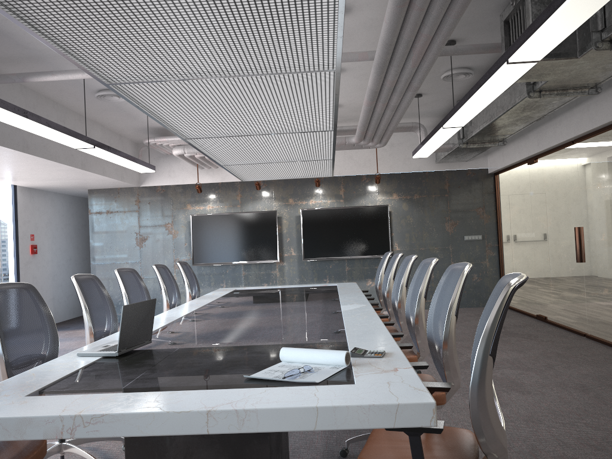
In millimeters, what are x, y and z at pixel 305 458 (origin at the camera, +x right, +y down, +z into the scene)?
(-6, 1412, 3273)

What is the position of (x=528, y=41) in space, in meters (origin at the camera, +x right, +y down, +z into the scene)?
(1.32, -1.11, 3.14)

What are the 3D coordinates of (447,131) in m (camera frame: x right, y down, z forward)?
(1.52, -1.05, 5.71)

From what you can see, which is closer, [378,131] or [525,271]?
[378,131]

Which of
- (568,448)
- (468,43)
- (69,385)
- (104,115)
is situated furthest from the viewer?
(104,115)

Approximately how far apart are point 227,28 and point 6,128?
4.59 m

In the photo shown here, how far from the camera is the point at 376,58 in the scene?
14.6 ft

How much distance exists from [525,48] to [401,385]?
2.28 meters

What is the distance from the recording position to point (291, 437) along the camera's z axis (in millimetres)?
3627

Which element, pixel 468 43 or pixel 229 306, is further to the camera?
pixel 468 43

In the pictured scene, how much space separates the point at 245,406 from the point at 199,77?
1908mm

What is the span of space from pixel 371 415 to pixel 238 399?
0.50 m

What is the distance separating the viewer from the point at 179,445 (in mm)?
2257

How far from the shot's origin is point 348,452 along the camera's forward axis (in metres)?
3.27

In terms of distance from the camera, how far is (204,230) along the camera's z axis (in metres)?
9.81

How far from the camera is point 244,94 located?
3453mm

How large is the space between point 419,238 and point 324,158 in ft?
13.5

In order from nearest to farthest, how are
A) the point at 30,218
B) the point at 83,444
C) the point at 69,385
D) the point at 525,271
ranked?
the point at 69,385, the point at 83,444, the point at 525,271, the point at 30,218

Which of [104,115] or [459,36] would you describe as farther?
[104,115]

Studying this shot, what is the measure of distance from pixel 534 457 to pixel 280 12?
283cm

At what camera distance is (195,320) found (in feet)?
14.0

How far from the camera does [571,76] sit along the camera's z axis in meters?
4.67

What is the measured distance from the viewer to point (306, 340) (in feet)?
10.3
